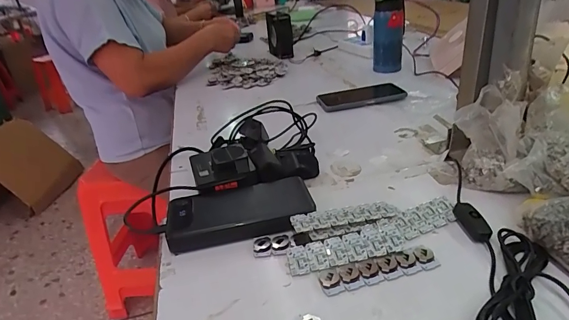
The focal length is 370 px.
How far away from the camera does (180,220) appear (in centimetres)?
39.0

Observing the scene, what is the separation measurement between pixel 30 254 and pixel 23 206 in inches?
14.45

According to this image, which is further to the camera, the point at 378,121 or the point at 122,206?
the point at 122,206

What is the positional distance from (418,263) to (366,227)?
58 mm

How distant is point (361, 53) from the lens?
3.517ft

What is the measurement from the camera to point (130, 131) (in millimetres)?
996

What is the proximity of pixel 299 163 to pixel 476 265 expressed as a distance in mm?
234

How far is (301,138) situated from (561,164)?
0.31 metres

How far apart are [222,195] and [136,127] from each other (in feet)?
2.17

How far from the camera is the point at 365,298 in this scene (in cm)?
30.8

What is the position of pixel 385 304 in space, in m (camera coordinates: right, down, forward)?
(0.082, 0.116, 0.302)

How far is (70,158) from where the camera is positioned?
8.292 ft

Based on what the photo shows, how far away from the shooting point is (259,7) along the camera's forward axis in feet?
8.29

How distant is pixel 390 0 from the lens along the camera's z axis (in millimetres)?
794

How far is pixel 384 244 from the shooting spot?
1.140 feet

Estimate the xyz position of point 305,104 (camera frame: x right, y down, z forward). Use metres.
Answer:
(0.041, -0.109, 0.737)

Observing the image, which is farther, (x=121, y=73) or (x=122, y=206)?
(x=122, y=206)

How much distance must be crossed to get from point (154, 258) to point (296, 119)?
49.53 inches

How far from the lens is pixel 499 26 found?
42.9 cm

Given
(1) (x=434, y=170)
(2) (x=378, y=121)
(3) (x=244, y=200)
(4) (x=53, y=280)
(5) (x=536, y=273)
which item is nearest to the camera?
(5) (x=536, y=273)

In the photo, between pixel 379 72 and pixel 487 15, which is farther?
pixel 379 72

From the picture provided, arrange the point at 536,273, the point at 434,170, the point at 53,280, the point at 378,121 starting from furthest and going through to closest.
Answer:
the point at 53,280 → the point at 378,121 → the point at 434,170 → the point at 536,273

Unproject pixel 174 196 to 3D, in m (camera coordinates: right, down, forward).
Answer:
(-0.127, 0.042, 0.433)
